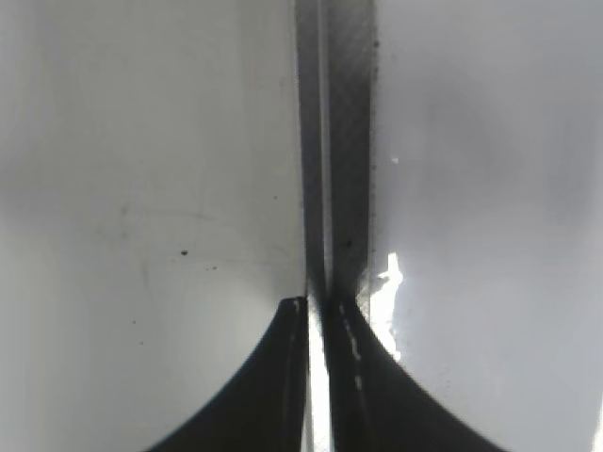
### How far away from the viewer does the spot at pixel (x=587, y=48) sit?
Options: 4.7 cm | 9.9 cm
9.9 cm

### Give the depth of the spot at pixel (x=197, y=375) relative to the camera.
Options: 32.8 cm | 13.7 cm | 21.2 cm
13.7 cm

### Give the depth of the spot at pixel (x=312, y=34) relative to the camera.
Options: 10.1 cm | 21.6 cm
10.1 cm

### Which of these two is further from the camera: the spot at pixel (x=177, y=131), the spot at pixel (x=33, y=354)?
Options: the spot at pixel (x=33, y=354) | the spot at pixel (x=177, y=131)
the spot at pixel (x=33, y=354)

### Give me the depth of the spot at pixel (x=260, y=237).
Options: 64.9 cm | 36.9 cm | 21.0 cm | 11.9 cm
11.9 cm

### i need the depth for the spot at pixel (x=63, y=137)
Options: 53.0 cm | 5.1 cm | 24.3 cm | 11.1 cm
11.1 cm

